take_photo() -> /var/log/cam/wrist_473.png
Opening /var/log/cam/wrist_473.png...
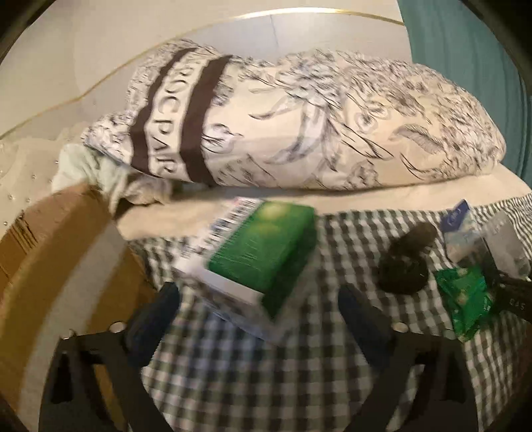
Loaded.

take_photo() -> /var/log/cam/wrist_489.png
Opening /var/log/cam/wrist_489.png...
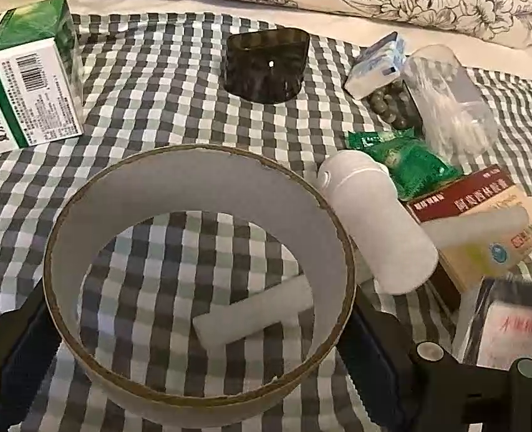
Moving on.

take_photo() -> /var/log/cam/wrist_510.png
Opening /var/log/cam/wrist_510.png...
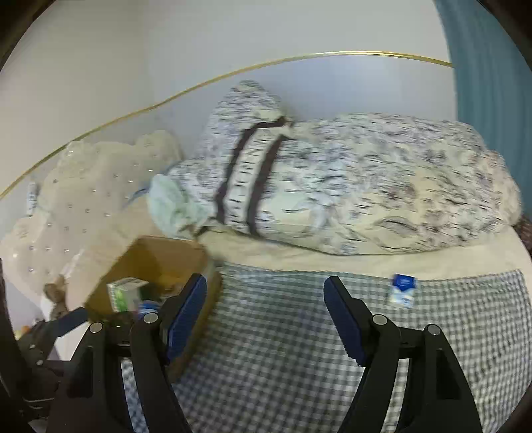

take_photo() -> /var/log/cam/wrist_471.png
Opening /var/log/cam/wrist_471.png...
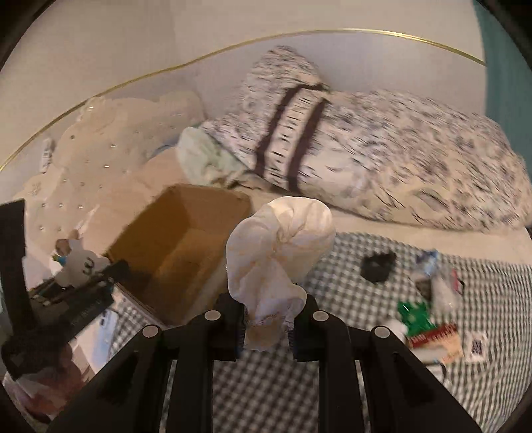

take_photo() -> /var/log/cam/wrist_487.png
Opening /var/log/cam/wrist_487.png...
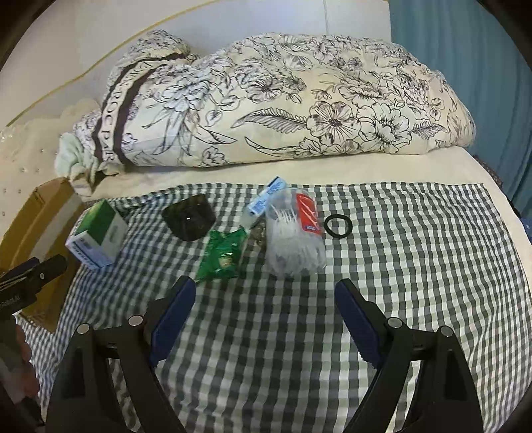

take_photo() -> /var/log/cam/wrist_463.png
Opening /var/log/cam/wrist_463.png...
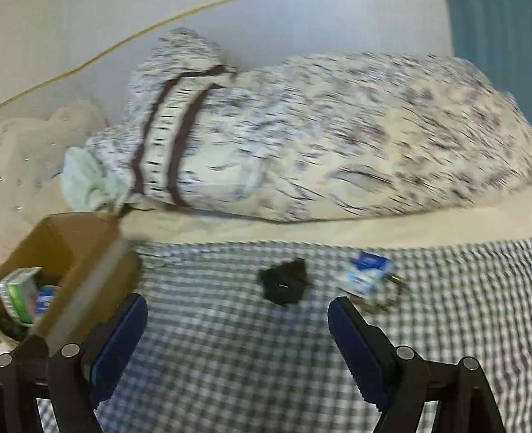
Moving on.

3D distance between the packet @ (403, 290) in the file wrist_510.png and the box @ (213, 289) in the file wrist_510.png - 41 cm
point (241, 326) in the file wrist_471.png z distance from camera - 8 cm
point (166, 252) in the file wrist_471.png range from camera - 48 cm
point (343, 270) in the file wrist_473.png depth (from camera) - 19 cm
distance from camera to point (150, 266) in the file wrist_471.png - 43 cm
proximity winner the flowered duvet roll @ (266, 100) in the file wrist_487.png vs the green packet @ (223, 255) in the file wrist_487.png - the green packet
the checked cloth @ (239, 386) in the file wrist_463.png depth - 27 cm
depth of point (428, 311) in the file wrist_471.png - 27 cm
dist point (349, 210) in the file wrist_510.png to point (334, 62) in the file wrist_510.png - 90 cm
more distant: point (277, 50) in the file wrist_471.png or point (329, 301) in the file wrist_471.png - point (277, 50) in the file wrist_471.png
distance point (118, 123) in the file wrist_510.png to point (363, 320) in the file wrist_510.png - 167 cm
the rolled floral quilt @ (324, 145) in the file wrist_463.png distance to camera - 45 cm
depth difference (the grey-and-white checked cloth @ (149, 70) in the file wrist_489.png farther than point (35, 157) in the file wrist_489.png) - 7 cm
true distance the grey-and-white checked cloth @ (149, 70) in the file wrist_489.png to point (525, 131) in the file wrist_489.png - 39 cm
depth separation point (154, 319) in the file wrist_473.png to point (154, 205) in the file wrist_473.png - 33 cm
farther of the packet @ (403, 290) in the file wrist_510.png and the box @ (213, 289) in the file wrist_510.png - the box
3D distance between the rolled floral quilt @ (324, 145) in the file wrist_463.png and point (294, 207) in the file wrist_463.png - 12 cm
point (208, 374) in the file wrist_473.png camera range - 13 cm
